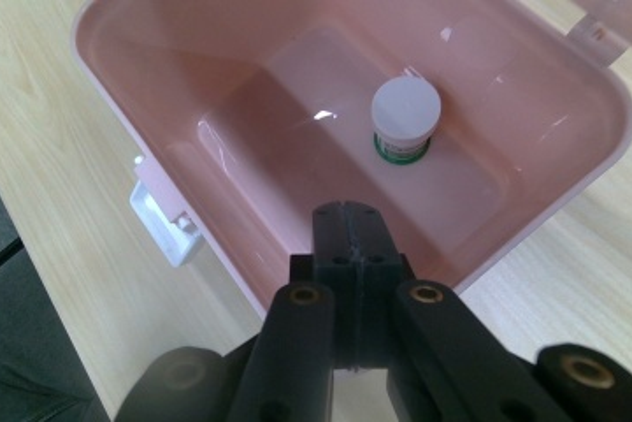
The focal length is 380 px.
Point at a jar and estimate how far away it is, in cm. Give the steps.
Pixel: (406, 120)
Endpoints: (372, 104), (434, 129)
Apparent span = sqrt((434 - 372)**2 + (129 - 104)**2) = 67 px
True span ~ 3.9 cm
Distance from the camera = focal length * true span / apparent span = 380 * 3.9 / 67 = 22.1 cm
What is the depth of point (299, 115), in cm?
29.3
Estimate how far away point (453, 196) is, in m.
0.260
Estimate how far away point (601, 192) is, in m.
0.248
